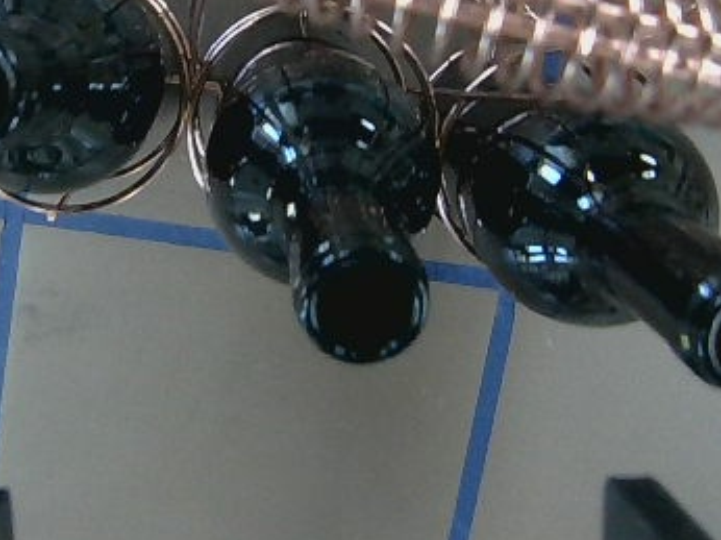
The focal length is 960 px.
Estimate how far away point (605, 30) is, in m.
0.117
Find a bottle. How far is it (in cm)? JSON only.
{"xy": [319, 151], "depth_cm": 25.8}
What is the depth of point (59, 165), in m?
0.273
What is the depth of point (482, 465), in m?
0.472
